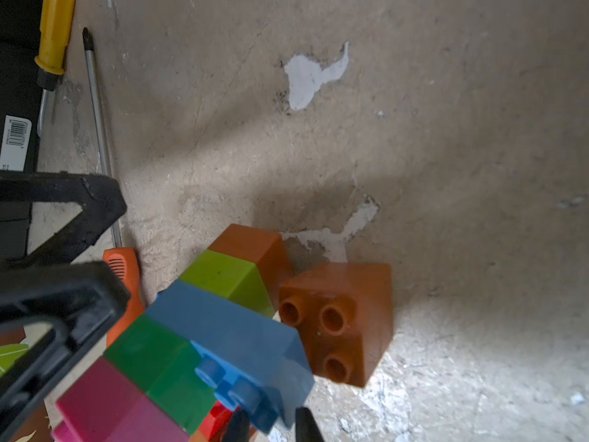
How long does the long blue brick @ 255,363 measure from end to end?

In the real world, the longest dimension of the long blue brick @ 255,363 is about 6.6 centimeters.

What's the range from the camera to the pink brick @ 131,437?

From the lens, the pink brick @ 131,437 is about 8.6 centimeters away.

Checking: how far is the long blue brick @ 255,363 from the pink brick @ 131,437?

distance from the long blue brick @ 255,363 to the pink brick @ 131,437 is roughly 4.1 centimeters

